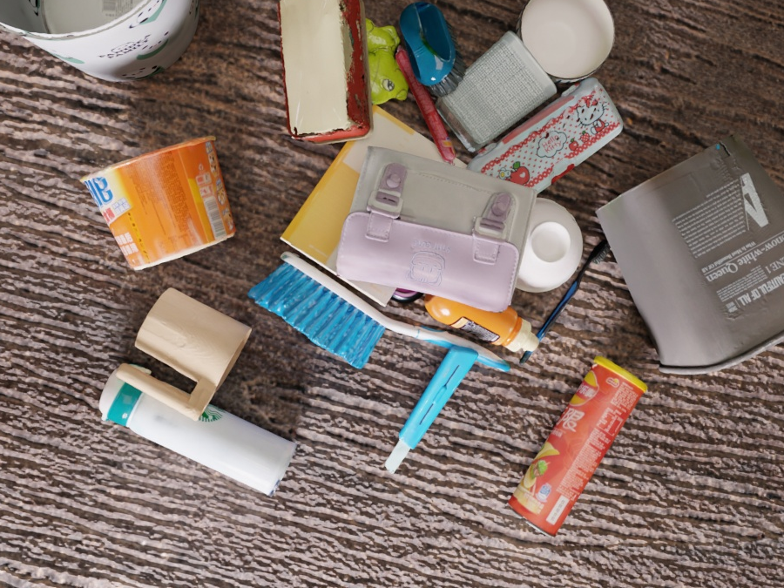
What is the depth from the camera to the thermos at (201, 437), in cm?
91.7
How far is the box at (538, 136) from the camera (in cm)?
96.4
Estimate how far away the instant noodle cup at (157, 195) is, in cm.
88.1
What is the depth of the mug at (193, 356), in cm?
89.9
